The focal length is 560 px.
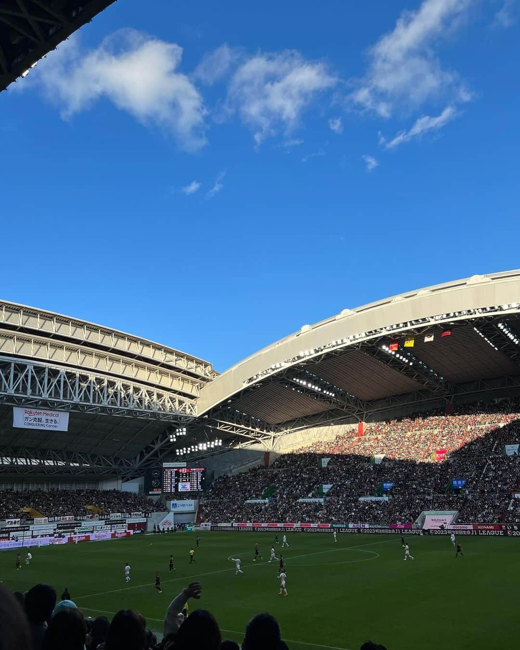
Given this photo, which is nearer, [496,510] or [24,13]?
[24,13]

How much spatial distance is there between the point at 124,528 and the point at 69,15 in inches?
2805

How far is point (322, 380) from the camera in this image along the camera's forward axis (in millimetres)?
74562

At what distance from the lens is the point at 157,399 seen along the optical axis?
239 feet

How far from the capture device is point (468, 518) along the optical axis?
5728 centimetres

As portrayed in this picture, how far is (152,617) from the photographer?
950 inches

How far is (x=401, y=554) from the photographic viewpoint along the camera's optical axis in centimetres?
4147

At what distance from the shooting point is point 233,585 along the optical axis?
1256 inches

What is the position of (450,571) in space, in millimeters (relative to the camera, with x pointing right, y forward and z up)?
(11162, 32688, -14400)

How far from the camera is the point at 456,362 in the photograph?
7019 centimetres

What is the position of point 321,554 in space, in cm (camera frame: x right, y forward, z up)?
(489, 4453, -1828)

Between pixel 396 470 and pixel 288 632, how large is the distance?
2177 inches

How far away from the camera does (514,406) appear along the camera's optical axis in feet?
246

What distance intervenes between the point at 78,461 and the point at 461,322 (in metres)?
54.9

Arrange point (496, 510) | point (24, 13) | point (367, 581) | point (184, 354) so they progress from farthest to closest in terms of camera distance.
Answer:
1. point (184, 354)
2. point (496, 510)
3. point (367, 581)
4. point (24, 13)

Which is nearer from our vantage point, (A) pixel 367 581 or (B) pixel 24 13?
(B) pixel 24 13

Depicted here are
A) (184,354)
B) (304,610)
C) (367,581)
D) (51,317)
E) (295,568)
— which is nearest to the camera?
(304,610)

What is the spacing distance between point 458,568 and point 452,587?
629cm

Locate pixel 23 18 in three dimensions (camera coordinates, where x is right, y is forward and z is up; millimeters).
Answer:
(-4683, 11062, 6064)

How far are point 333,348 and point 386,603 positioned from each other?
38991mm

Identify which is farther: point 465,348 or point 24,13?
point 465,348

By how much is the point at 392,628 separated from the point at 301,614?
4.64 m

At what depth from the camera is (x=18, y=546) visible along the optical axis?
60906 mm
